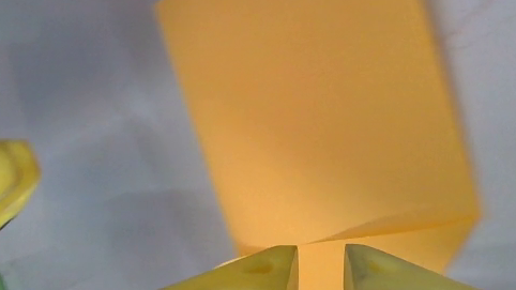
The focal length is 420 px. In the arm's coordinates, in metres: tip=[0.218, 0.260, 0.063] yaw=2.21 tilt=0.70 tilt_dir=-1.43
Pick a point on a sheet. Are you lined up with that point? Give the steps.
Sheet: pixel (318, 95)
Where the gripper would land if it went straight down: (413, 204)
Offset right in the picture ≈ -0.033 m
Offset up in the picture ≈ 0.033 m
Picture right, in the arm's axes = (cos(yaw), sin(yaw)) = (cos(2.21), sin(2.21)) = (-0.597, 0.803)
Picture up, in the arm's axes = (-sin(yaw), cos(yaw)) = (-0.803, -0.597)
Move = offset right × picture right + offset up × picture up = -0.033 × (-0.597, 0.803) + 0.033 × (-0.803, -0.597) = (-0.007, -0.046) m
New position = tip + move = (0.218, 0.260) + (-0.007, -0.046) = (0.211, 0.214) m
Distance to move = √((-0.007)² + (-0.046)²) = 0.047 m
Lined up (within 0.02 m)? 0.047 ≥ 0.02, so no
